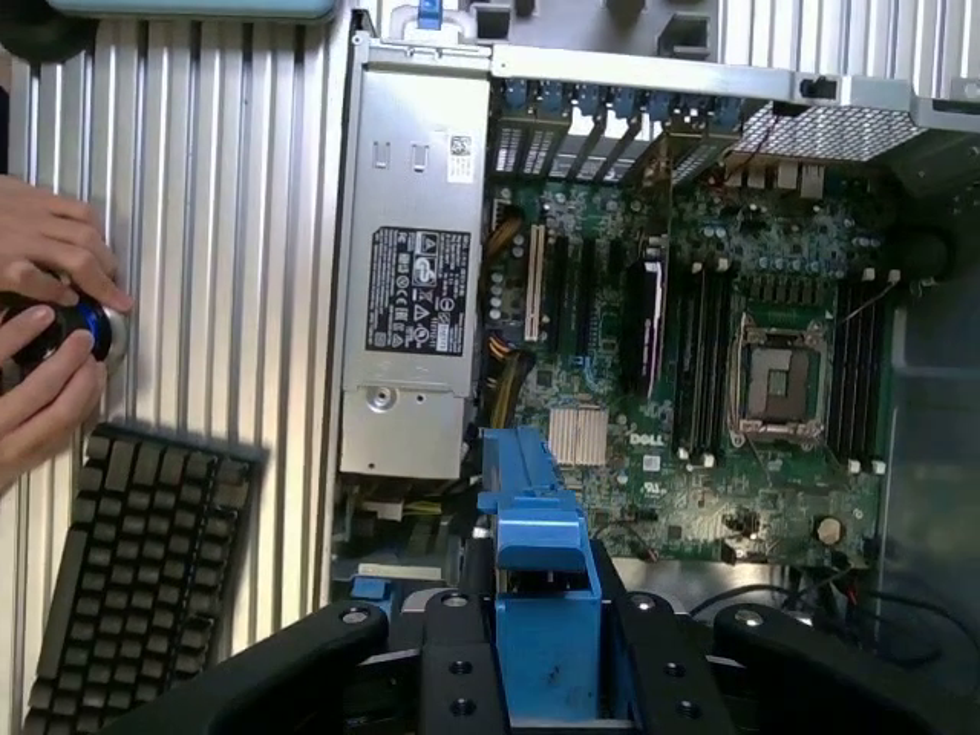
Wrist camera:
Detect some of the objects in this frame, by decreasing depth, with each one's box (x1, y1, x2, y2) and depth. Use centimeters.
- green motherboard: [485, 175, 894, 565], 46.1 cm
- black RAM module: [576, 239, 597, 355], 45.7 cm
- black RAM module: [674, 263, 733, 466], 45.3 cm
- black keyboard: [23, 424, 260, 735], 45.0 cm
- black RAM module: [620, 260, 665, 398], 39.6 cm

